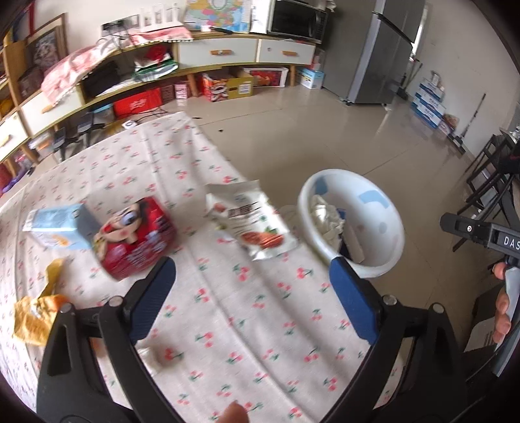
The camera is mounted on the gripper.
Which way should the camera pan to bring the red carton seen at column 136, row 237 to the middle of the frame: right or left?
left

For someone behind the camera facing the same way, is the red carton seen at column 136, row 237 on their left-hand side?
yes

